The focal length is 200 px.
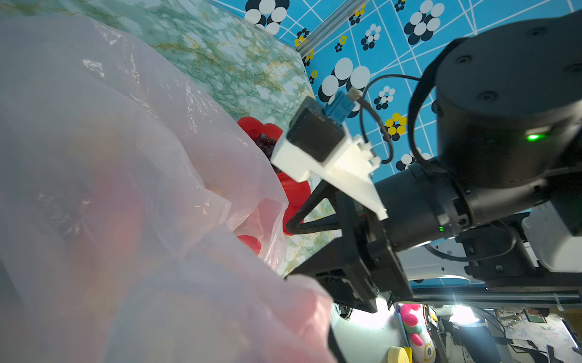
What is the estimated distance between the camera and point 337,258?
143mm

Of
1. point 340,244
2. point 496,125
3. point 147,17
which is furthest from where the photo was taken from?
point 147,17

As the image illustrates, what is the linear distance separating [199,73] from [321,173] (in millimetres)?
442

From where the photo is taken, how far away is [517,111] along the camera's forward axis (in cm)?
8.4

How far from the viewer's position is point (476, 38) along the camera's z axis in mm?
110

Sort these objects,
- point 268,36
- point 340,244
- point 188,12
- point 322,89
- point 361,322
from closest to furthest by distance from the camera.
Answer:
point 340,244 < point 188,12 < point 361,322 < point 268,36 < point 322,89

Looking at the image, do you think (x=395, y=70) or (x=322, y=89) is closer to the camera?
(x=395, y=70)

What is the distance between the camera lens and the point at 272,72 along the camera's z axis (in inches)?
26.29

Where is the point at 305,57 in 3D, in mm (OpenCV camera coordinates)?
(23, -482, 918)

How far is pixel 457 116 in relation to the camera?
10.1cm

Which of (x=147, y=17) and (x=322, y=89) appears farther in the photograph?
(x=322, y=89)

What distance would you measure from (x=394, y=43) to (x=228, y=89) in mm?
597

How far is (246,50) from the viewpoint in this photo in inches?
23.47

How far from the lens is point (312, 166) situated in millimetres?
126

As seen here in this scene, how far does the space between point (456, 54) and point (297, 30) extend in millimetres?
827

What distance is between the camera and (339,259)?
0.142 m

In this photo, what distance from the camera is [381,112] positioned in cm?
77.4

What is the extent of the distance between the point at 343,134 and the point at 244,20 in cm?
69.5

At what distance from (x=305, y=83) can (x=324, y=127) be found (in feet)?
2.563

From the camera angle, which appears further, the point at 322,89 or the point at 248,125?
the point at 322,89

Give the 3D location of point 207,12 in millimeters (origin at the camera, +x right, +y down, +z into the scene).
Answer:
(-236, -378, 515)

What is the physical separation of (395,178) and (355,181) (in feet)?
0.199

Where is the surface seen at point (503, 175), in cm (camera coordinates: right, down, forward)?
(10.6, 0.2, 10.6)
